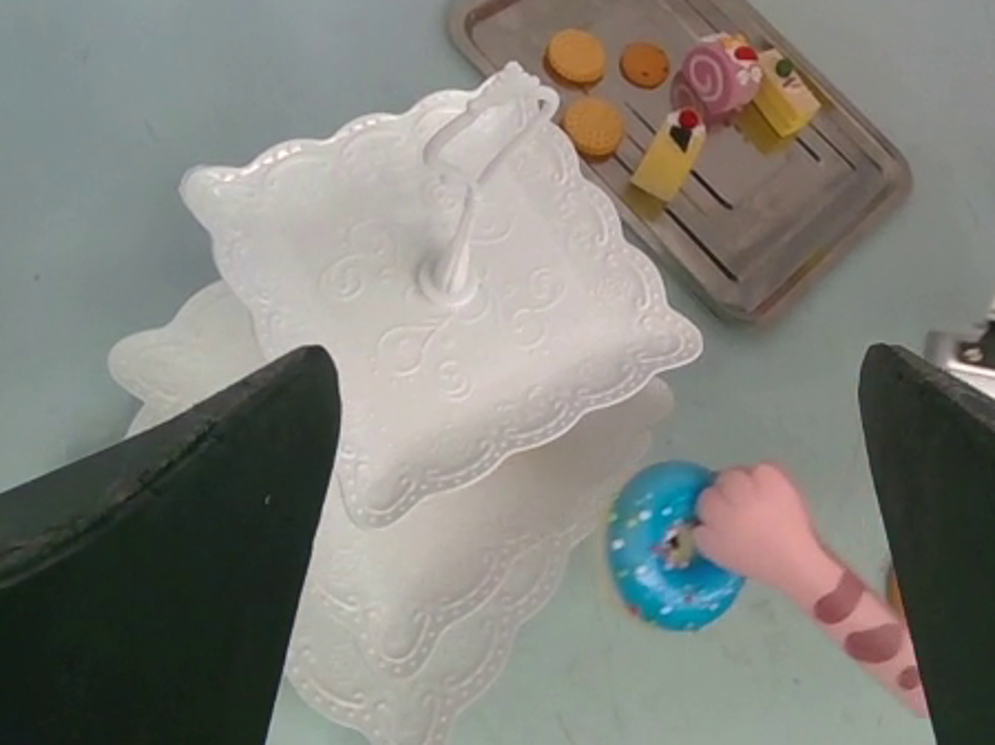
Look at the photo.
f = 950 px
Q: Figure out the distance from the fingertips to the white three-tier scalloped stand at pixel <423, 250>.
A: 22.1 cm.
